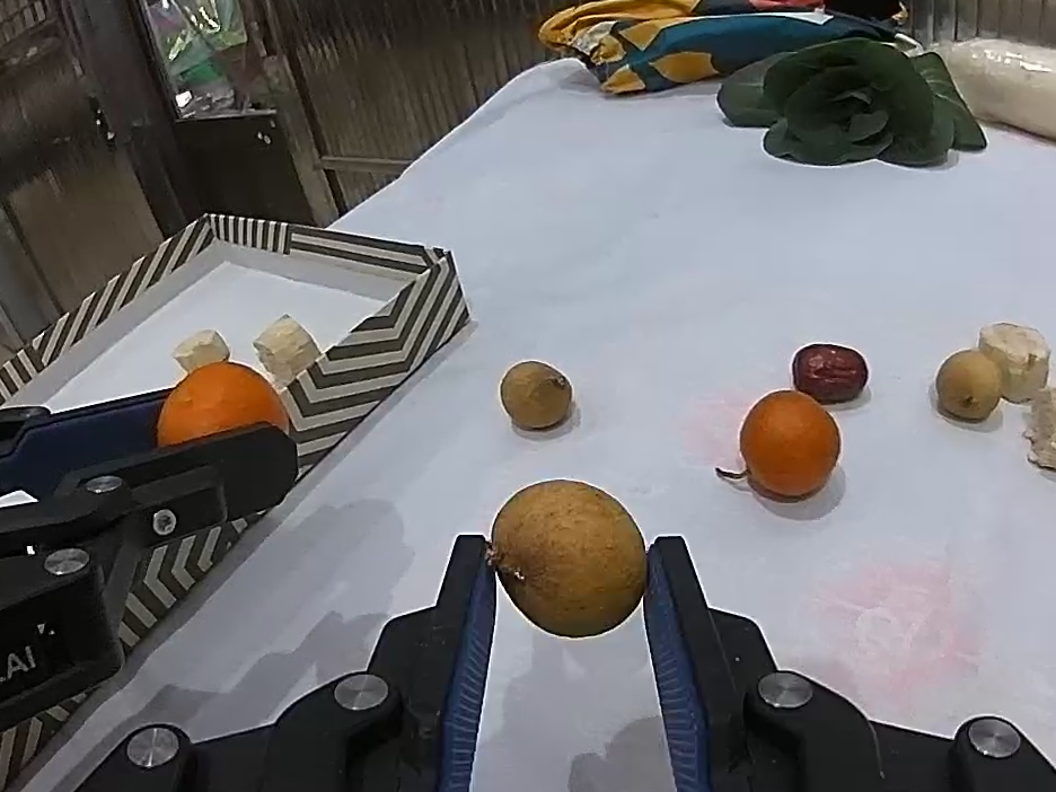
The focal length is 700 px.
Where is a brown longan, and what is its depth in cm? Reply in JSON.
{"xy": [569, 560], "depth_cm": 10.9}
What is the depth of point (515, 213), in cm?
39.4
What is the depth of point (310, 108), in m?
1.14
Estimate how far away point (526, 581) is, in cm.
11.1
